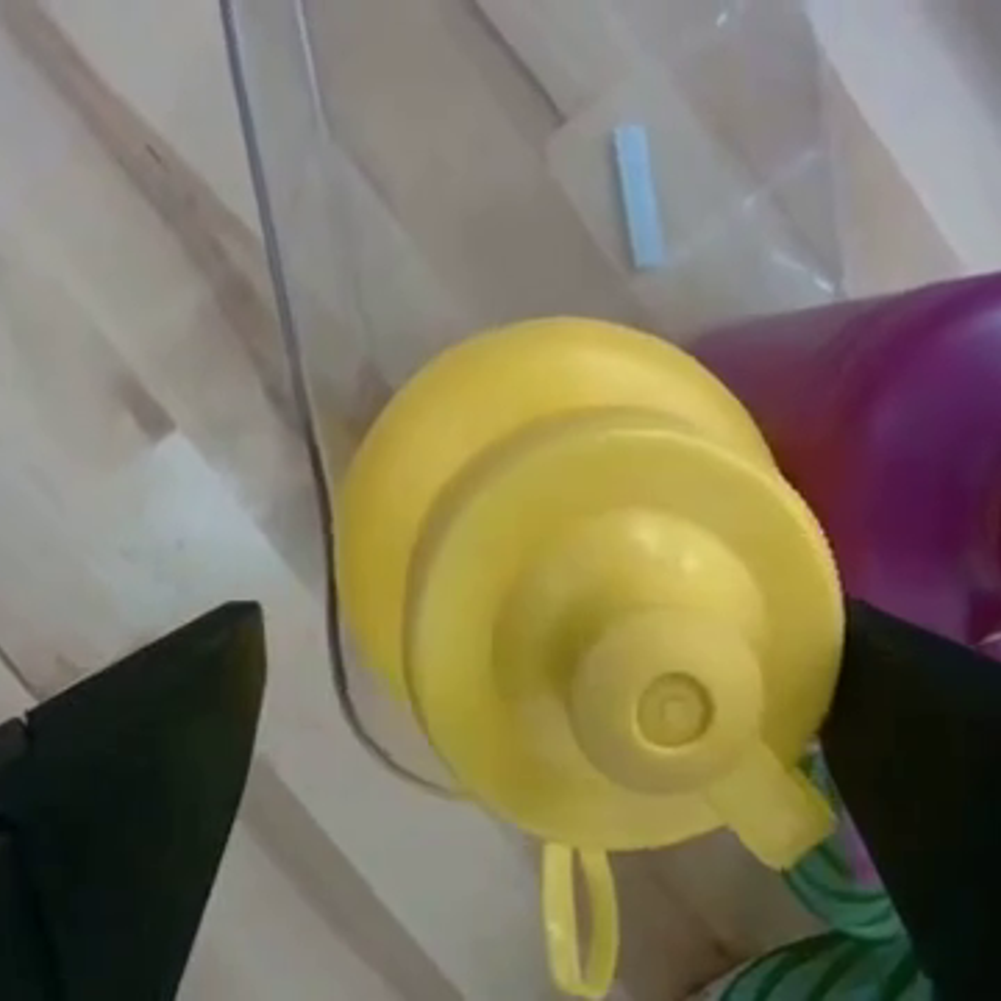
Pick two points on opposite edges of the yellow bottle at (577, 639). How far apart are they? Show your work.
True span ~ 4.4 cm
Edges: (424, 732), (805, 503)
Span in pixels = sqrt((805 - 424)**2 + (732 - 503)**2) = 445 px
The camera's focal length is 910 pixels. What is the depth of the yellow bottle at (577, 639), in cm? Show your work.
Depth = focal length * true span / span in pixels = 910 * 4.4 / 445 = 9.0 cm
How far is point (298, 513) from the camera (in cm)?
27.6
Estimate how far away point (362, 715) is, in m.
0.285
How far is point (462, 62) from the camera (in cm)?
26.1
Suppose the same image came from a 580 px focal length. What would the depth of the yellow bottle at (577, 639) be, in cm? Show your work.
Depth = focal length * true span / span in pixels = 580 * 4.4 / 445 = 5.7 cm
